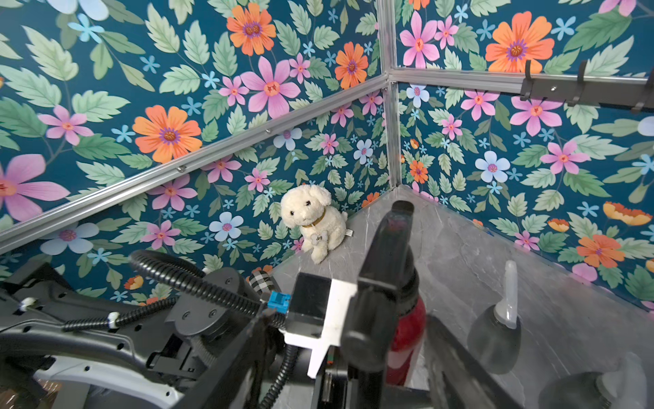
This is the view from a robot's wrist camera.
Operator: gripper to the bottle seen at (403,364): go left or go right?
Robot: It's right for the bottle seen at (403,364).
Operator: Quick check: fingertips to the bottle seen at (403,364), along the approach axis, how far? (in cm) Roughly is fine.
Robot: 3 cm more.
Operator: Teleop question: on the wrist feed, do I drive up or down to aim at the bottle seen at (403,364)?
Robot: Go down to aim at the bottle seen at (403,364).
